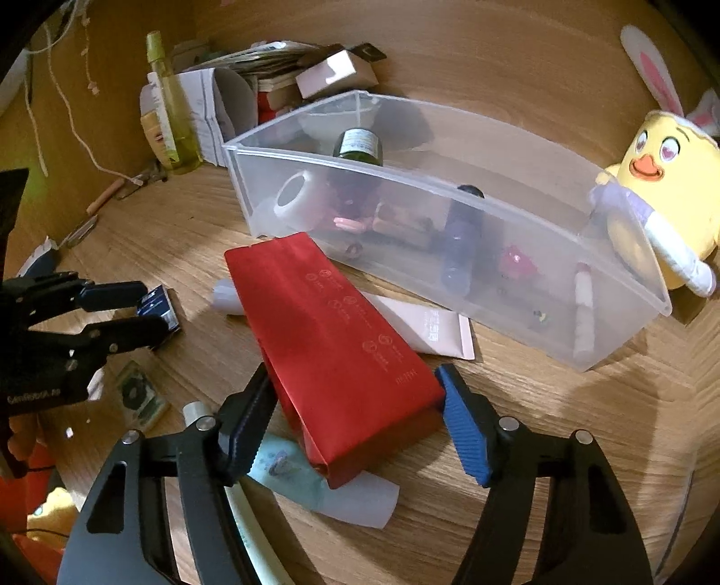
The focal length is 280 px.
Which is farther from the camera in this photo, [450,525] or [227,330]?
[227,330]

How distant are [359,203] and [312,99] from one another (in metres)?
0.235

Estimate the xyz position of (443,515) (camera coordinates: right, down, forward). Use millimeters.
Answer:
(39, 94, 89)

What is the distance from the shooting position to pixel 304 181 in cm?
13.4

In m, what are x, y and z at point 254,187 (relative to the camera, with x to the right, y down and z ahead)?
(-0.064, -0.070, 0.158)

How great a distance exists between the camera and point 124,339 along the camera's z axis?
10.9 cm

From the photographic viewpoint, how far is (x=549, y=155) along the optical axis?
16.9 cm

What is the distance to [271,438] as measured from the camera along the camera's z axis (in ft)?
0.344

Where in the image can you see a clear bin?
(450, 189)

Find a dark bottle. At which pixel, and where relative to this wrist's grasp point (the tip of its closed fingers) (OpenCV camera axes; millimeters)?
(360, 149), offset (3, -144, 51)

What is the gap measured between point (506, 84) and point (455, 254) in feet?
0.881

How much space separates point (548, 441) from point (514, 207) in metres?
0.227

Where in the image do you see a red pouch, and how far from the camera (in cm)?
[333,351], 10.4 cm

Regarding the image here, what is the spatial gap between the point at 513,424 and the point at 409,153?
25.4 cm

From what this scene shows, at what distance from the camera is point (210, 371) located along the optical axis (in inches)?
5.29

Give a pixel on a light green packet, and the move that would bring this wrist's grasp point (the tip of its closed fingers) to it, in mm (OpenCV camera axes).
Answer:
[288,473], offset (-27, 33, -37)

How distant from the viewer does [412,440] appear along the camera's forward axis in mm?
104

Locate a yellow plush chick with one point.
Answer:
(653, 189)

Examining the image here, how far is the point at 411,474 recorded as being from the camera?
0.102 metres

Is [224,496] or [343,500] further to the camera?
[343,500]

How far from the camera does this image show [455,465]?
0.103 meters

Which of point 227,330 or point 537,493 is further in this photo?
point 227,330

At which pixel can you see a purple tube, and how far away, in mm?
[459, 243], 115 mm
